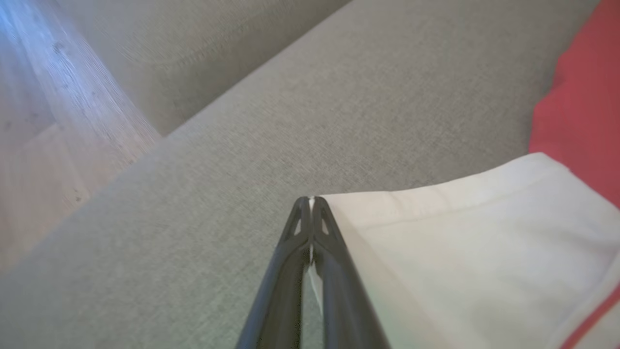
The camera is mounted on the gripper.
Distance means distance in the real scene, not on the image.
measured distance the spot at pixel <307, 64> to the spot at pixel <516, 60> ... 6.7 inches
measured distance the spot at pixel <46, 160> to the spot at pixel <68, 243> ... 30.5 inches
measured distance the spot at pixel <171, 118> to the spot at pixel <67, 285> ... 9.5 inches
